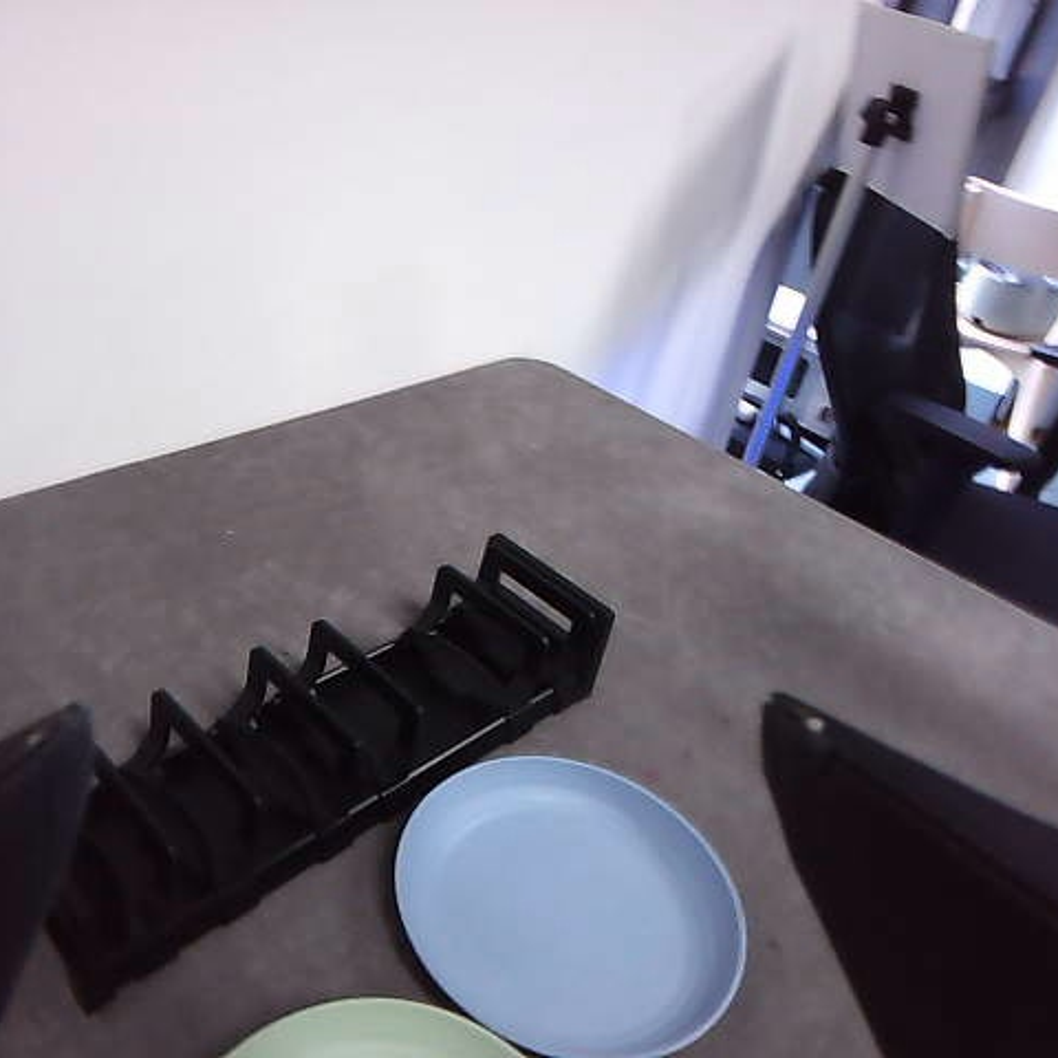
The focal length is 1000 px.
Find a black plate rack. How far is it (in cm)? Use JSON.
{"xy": [316, 717], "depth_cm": 60.2}
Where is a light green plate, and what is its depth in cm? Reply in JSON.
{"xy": [347, 1026], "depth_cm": 49.2}
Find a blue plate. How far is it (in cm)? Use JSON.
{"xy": [567, 904], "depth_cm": 58.9}
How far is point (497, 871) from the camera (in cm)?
60.1
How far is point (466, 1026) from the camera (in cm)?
49.6
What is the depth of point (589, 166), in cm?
114.5
